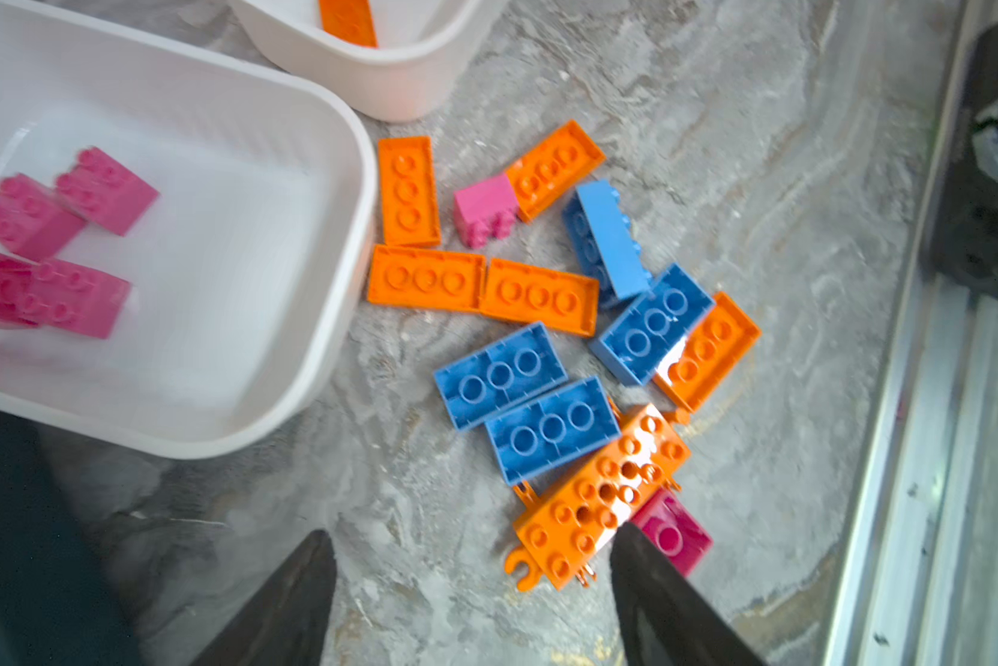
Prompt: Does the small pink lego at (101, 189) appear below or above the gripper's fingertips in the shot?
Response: above

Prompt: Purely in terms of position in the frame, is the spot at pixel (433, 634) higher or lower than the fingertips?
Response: lower

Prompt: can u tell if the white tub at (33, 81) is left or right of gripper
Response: left

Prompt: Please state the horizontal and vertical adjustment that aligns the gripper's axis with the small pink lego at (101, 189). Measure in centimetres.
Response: left by 19.7 centimetres, up by 4.8 centimetres

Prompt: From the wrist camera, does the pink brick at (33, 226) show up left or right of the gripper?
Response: left

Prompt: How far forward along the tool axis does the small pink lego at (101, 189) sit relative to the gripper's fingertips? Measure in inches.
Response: approximately 6.5 inches

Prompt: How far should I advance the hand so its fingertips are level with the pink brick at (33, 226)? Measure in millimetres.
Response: approximately 152 millimetres

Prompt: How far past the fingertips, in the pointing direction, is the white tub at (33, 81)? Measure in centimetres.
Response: approximately 19.8 centimetres

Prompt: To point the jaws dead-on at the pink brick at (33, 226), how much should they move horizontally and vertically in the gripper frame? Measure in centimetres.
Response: left by 22.8 centimetres, up by 3.3 centimetres

